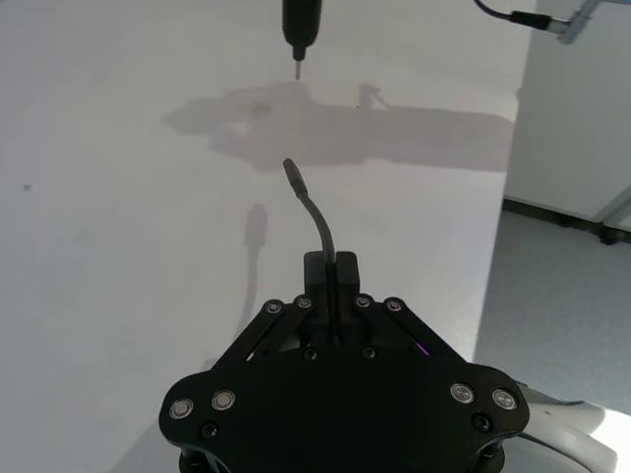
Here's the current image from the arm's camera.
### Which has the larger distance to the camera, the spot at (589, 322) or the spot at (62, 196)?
The spot at (589, 322), I'd say.

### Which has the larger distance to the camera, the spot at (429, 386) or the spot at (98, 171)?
The spot at (98, 171), I'd say.

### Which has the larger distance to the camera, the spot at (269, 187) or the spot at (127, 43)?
The spot at (127, 43), I'd say.

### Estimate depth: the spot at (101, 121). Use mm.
I'd say 372 millimetres.

